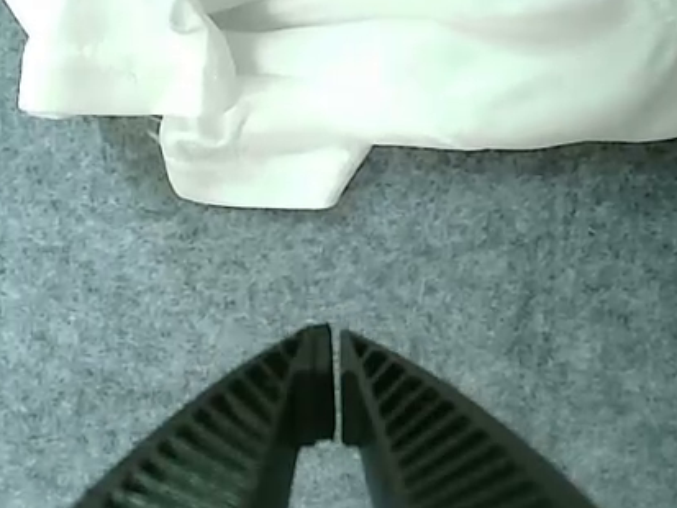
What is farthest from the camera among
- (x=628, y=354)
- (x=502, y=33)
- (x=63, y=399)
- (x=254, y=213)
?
(x=63, y=399)

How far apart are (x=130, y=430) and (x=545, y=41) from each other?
185 millimetres

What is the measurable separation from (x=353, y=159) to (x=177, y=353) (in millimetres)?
91

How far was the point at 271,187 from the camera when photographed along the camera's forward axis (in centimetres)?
22.1

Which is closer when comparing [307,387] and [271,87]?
[307,387]

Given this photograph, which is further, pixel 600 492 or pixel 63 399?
pixel 63 399

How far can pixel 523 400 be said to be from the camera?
22.0cm

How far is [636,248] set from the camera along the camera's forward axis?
20.2cm

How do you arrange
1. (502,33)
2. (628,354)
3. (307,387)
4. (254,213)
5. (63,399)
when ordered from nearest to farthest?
(307,387) < (502,33) < (628,354) < (254,213) < (63,399)

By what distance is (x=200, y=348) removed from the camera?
247 mm

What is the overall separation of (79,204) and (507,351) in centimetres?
14.6

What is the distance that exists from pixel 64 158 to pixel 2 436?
10.6 cm

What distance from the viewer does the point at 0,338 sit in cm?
26.8

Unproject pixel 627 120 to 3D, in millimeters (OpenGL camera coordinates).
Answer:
(72, 33, -181)

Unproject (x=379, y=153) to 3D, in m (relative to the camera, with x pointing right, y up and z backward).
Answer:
(0.012, 0.030, -0.216)

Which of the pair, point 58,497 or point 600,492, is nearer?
point 600,492

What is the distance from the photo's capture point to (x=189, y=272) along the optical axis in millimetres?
242

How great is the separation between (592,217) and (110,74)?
135 millimetres

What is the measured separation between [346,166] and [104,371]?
0.115 m

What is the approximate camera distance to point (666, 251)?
20.0 centimetres

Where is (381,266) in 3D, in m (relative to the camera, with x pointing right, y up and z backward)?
(0.013, -0.004, -0.224)

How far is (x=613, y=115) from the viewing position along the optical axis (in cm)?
18.1

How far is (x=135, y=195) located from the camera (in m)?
0.242
